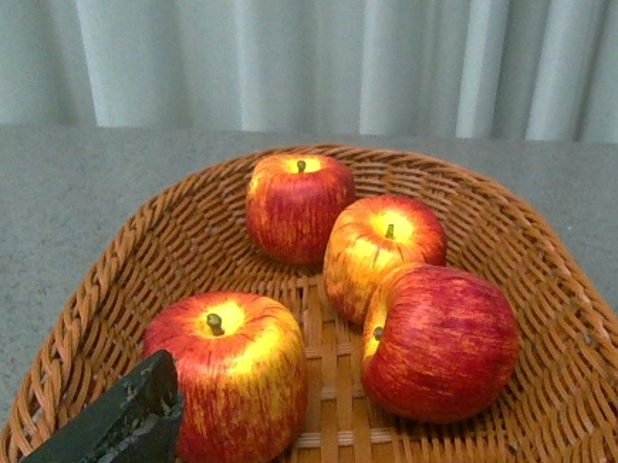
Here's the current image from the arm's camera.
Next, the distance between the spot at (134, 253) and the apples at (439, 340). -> 171 mm
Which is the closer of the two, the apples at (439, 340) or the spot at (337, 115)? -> The apples at (439, 340)
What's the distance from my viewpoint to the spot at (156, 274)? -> 323 mm
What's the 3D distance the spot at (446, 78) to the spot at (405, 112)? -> 59 mm
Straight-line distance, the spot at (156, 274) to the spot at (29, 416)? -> 126 mm
